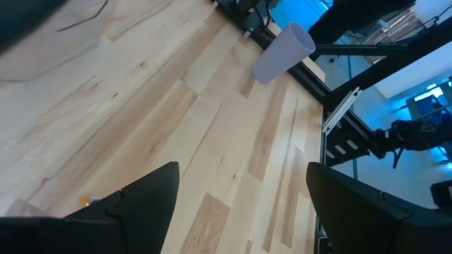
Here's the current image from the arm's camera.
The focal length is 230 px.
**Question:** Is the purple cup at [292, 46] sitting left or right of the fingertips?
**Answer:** right

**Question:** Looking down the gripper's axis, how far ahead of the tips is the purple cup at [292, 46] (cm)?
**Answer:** 38.9

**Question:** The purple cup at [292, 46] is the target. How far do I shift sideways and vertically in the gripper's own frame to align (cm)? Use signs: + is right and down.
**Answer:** 11.9, -5.6

